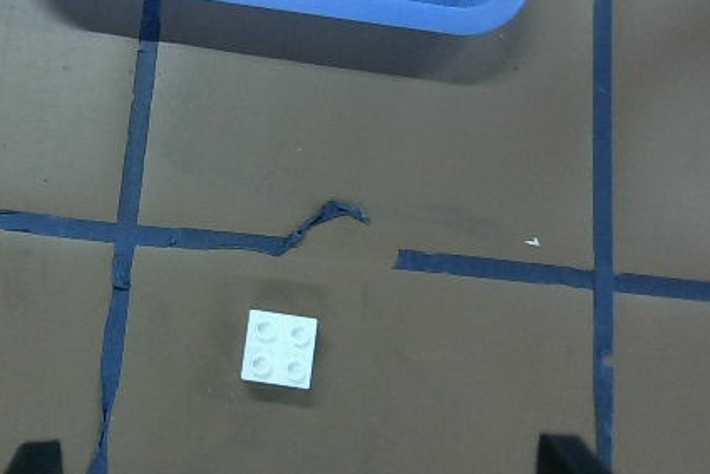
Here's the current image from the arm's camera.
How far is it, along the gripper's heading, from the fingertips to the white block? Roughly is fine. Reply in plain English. Moving straight along its axis, the tool tip reaches the level of the white block after 194 millimetres.
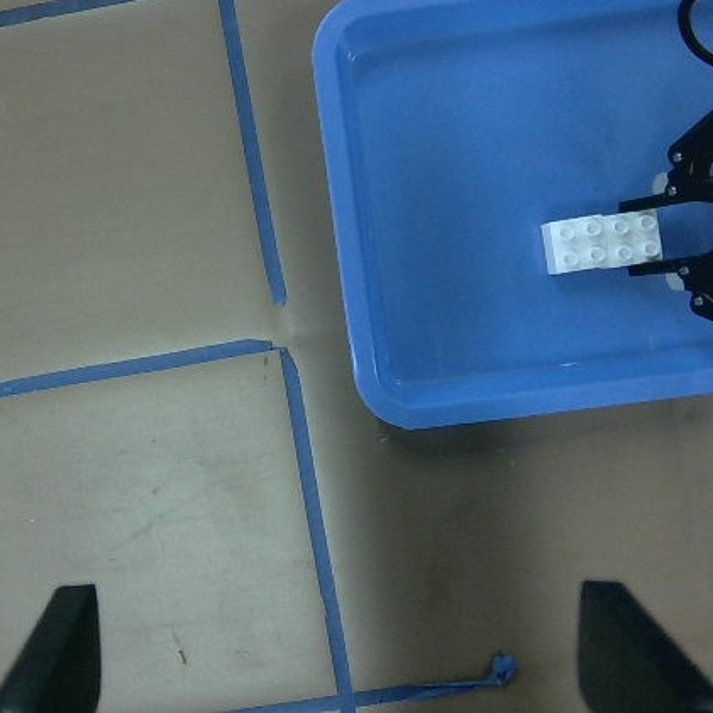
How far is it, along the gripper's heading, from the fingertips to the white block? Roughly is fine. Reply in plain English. Moving straight along its axis, the tool tip reaches the level of the white block after 326 millimetres.
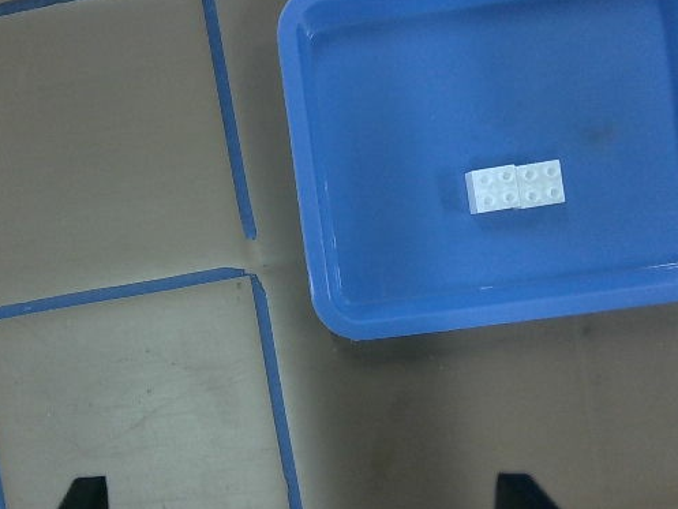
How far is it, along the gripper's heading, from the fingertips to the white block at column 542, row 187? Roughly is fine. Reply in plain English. Moving straight along its axis, the tool tip reaches the level of the white block at column 542, row 187 after 318 millimetres.
